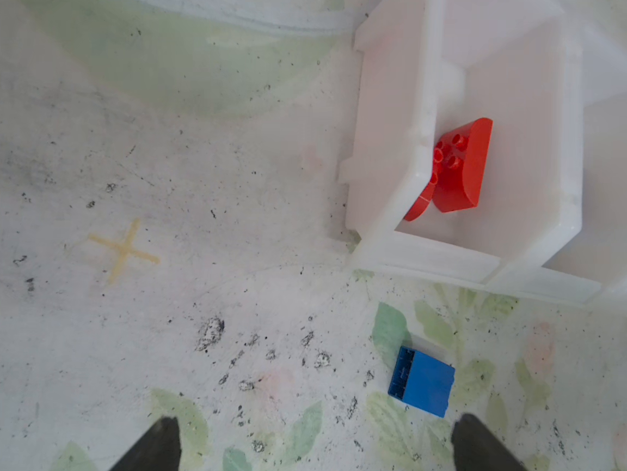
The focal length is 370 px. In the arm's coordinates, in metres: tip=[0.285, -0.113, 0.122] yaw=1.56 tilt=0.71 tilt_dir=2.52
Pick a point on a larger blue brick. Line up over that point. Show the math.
Larger blue brick: pixel (421, 380)
Where the gripper would land: (228, 352)
Gap right in the picture ≈ 0.119 m
Gap up in the picture ≈ -0.026 m
Picture right, in the arm's axes = (cos(yaw), sin(yaw)) = (cos(1.56), sin(1.56)) = (0.011, 1.000)
Picture up, in the arm's axes = (-sin(yaw), cos(yaw)) = (-1.000, 0.011)
Move = gap right · picture right + gap up · picture up = 0.119 · (0.011, 1.000) + (-0.026) · (-1.000, 0.011) = (0.027, 0.119) m
Goal = tip + move = (0.285, -0.113) + (0.027, 0.119) = (0.312, 0.006) m
Distance to move = √(0.027² + 0.119²) = 0.122 m
Lined up already (within 0.02 m)? 0.122 ≥ 0.02, so no
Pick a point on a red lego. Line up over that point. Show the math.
Red lego: pixel (460, 167)
Where the gripper would land: (228, 352)
Gap right in the picture ≈ 0.145 m
Gap up in the picture ≈ 0.104 m
Picture right, in the arm's axes = (cos(yaw), sin(yaw)) = (cos(1.56), sin(1.56)) = (0.011, 1.000)
Picture up, in the arm's axes = (-sin(yaw), cos(yaw)) = (-1.000, 0.011)
Move = gap right · picture right + gap up · picture up = 0.145 · (0.011, 1.000) + 0.104 · (-1.000, 0.011) = (-0.102, 0.146) m
Goal = tip + move = (0.285, -0.113) + (-0.102, 0.146) = (0.183, 0.033) m
Distance to move = √((-0.102)² + 0.146²) = 0.178 m
Lined up already (within 0.02 m)? 0.178 ≥ 0.02, so no
